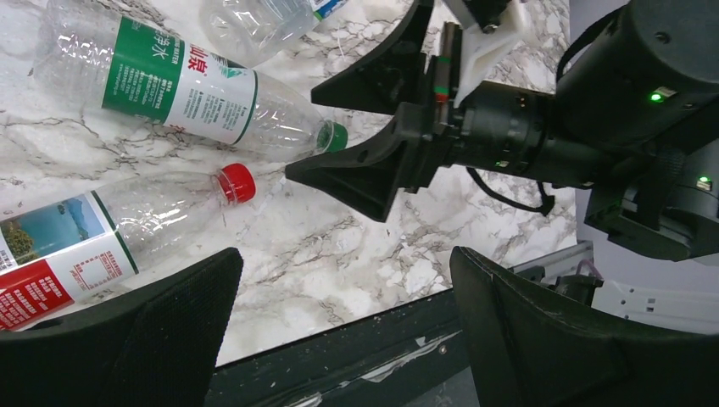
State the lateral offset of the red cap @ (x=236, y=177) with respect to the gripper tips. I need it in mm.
Best guess: 91 millimeters to the left.

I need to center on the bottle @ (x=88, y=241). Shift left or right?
Going by the photo, left.

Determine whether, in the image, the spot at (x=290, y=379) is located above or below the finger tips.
In the image, the spot at (x=290, y=379) is below the finger tips.

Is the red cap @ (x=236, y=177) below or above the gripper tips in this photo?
The red cap @ (x=236, y=177) appears above the gripper tips in the photo.

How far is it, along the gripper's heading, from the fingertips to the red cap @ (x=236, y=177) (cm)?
12.2 centimeters from the fingertips.

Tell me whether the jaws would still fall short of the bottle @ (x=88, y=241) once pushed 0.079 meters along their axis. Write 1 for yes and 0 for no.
0

